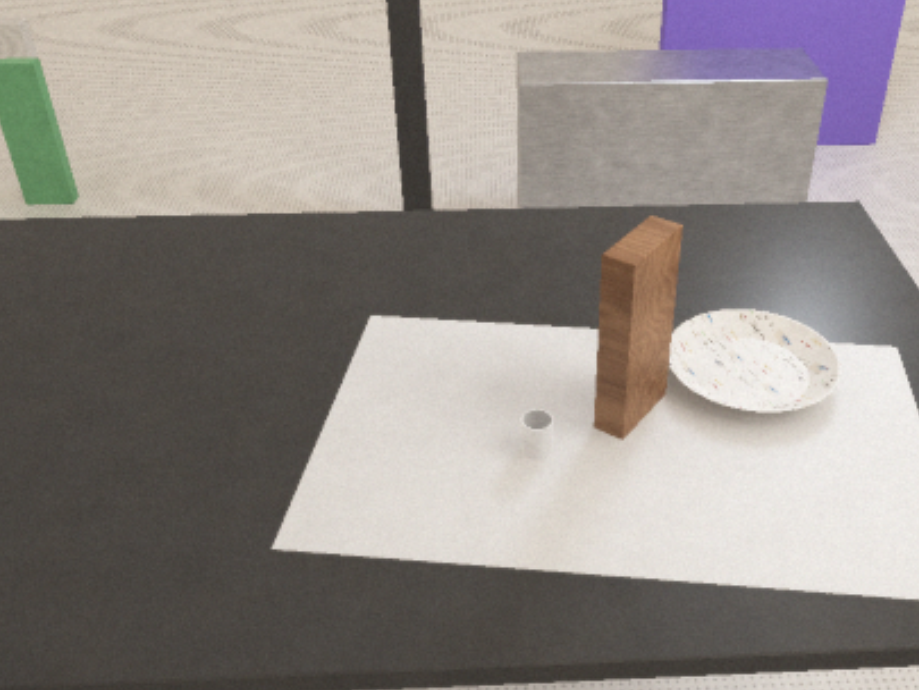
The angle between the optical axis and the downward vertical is 54°.
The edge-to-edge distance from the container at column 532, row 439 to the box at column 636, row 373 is 6 centimetres.
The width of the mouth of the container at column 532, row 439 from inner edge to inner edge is 3 centimetres.
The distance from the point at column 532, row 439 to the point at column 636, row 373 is 14 centimetres.
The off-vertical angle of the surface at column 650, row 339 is 0°.
